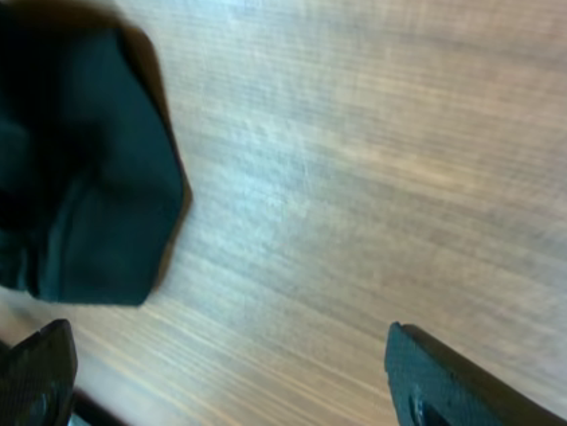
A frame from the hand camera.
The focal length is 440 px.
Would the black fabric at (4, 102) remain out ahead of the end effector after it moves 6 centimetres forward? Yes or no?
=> yes
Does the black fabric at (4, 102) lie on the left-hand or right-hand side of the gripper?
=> left
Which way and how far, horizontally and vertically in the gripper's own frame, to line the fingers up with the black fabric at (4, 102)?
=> 11.0 centimetres left, then 2.1 centimetres up
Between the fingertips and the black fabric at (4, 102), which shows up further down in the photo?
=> the fingertips
